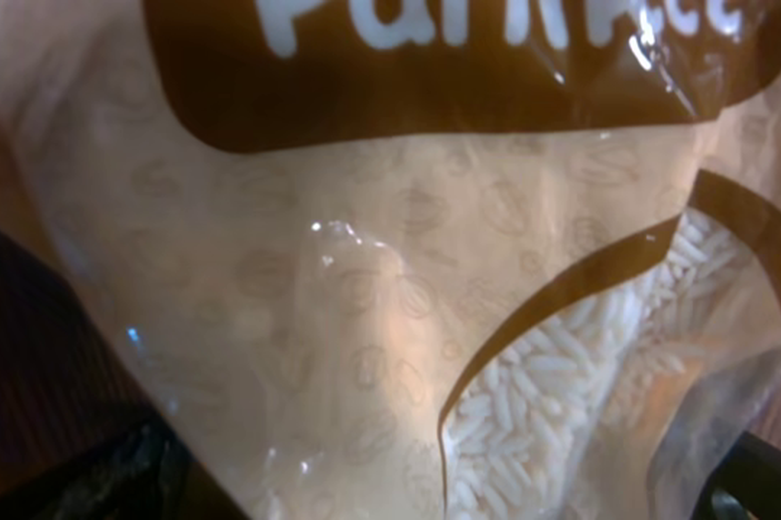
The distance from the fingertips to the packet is 57mm.
